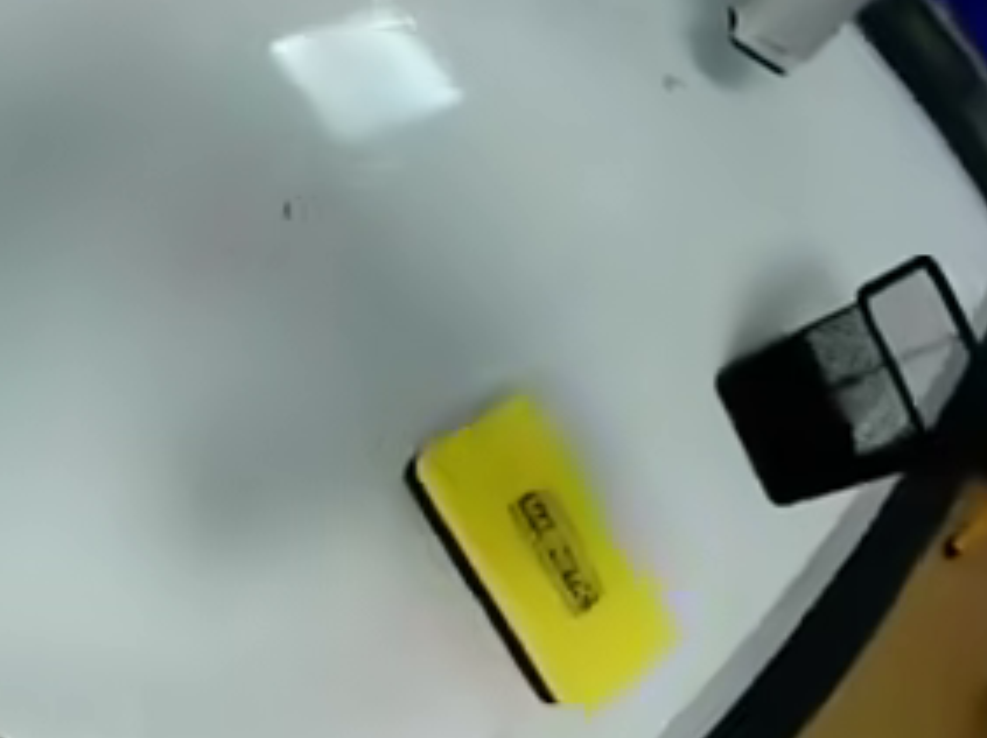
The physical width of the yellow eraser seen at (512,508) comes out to 0.05 m.
